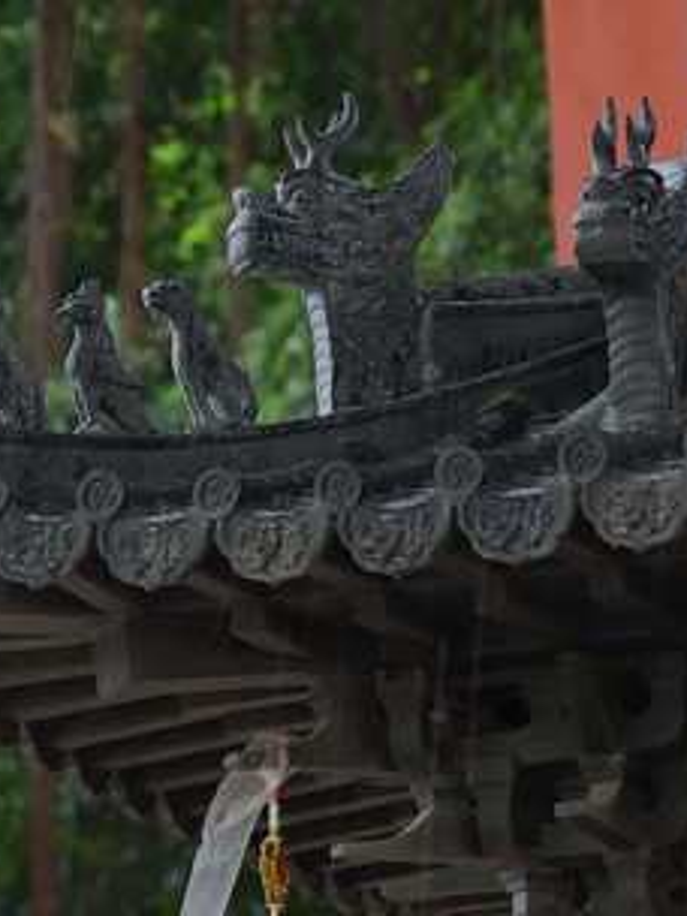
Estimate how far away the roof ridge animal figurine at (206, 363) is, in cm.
1148.1
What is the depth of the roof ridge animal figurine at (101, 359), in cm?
1136.8
